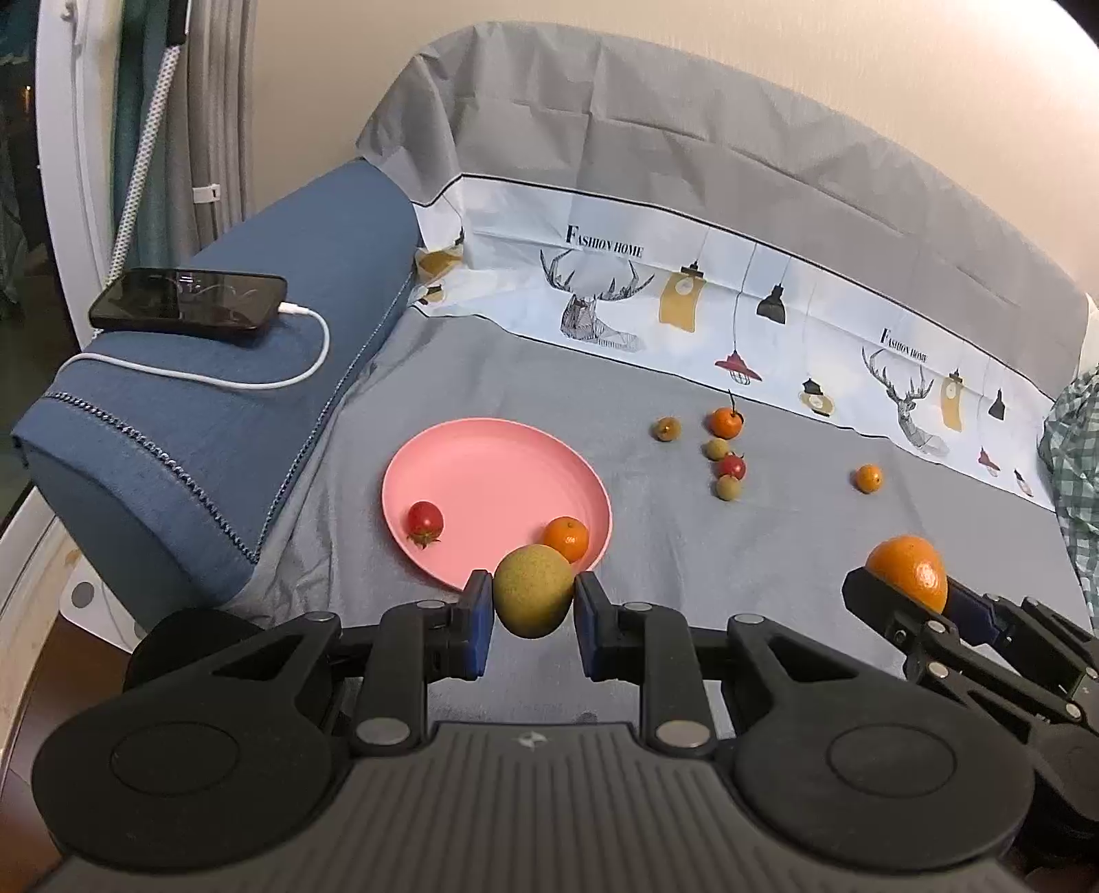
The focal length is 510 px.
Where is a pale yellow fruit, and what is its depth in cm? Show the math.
Pixel: (532, 581)
Endpoints: (533, 545), (533, 637)
Apparent size = 637 − 545 = 92 px
Physical size ≈ 2.6 cm
Depth = focal length × physical size ÷ apparent size = 510 × 2.6 ÷ 92 = 14.4 cm
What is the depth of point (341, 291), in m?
0.447
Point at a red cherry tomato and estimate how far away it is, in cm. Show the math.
Pixel: (425, 519)
Endpoints: (425, 501), (425, 547)
Apparent size = 547 − 501 = 46 px
Physical size ≈ 3.7 cm
Depth = focal length × physical size ÷ apparent size = 510 × 3.7 ÷ 46 = 41.0 cm
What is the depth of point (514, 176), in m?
0.670
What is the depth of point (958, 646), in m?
0.112
